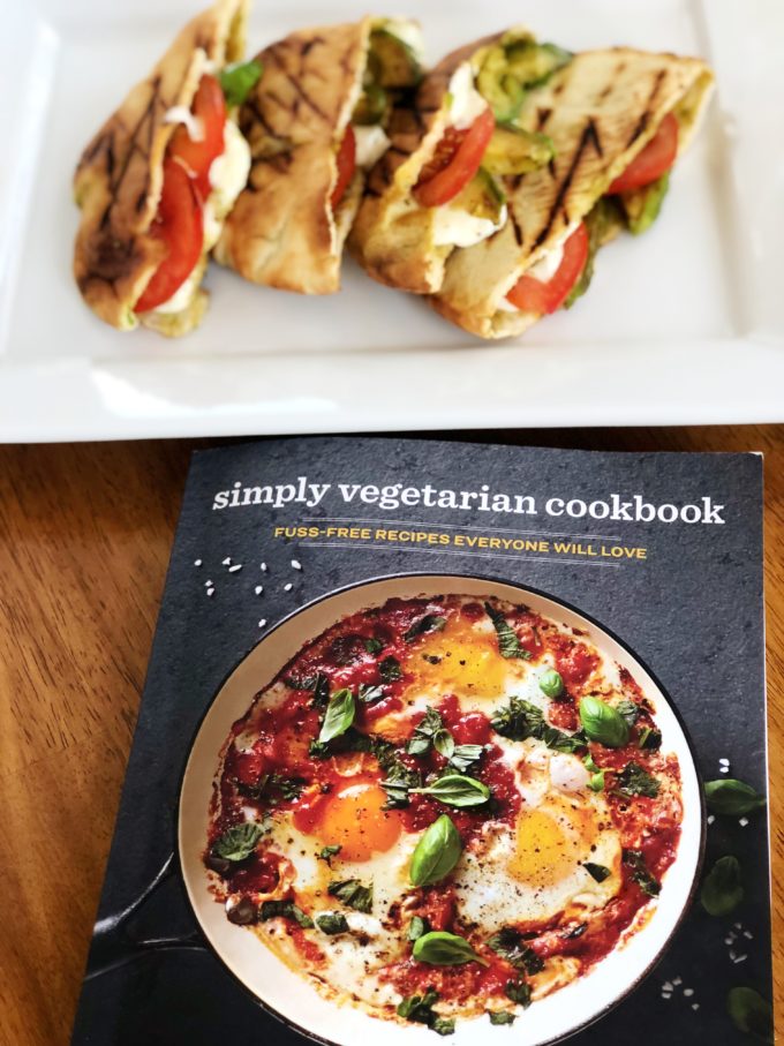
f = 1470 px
Exceeds 30 mm in width: the grilled pita sandwich at pixel (579, 185)? (Y/N)
Y

What is the maximum extent of the grilled pita sandwich at pixel (579, 185)? Measure in mm. Answer in a sentence.
The length of the grilled pita sandwich at pixel (579, 185) is about 133 mm.

